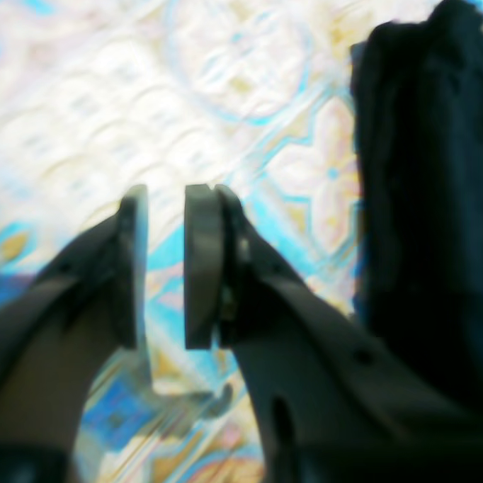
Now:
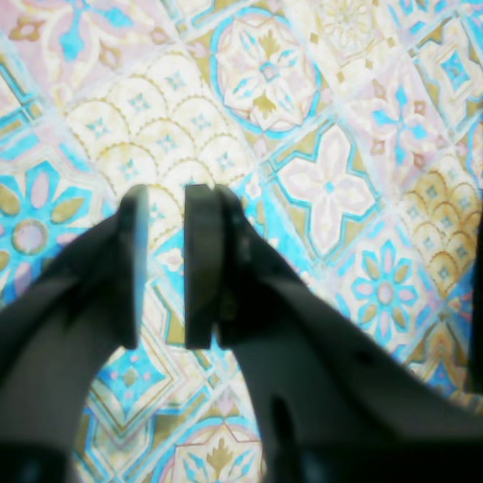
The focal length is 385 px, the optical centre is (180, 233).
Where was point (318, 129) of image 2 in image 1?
[312, 105]
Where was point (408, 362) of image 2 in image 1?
hidden
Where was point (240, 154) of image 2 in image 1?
[217, 149]
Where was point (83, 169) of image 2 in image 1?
[25, 197]
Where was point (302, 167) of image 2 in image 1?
[296, 155]
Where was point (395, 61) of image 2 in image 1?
[406, 5]
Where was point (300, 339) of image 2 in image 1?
on the gripper
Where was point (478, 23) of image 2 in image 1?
out of view
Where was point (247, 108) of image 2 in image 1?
[220, 92]
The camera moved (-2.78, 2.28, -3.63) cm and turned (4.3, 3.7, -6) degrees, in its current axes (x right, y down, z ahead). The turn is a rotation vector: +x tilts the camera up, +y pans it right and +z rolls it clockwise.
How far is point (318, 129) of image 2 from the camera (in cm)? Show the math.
Same point in image 1: (312, 105)
Lens distortion: small
Without the rotation = (312, 105) rotated by (-4.3, -3.7, 6) degrees = (293, 151)
Shift in x = 293 − 318 = -25 px
Pixels from centre = 293 − 180 = 113 px
Depth = (focal length × move right − pixels from centre × move ahead) ÷ shift = (385 × (-2.78) − 113 × (-3.63)) ÷ (-25) = (-1070.3 − (-410.19)) ÷ (-25) = -660.11 ÷ (-25) = 26.4 cm
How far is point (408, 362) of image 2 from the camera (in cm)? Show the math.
Same point in image 1: hidden, so can't triangulate
Depth ≈ 28.2 cm
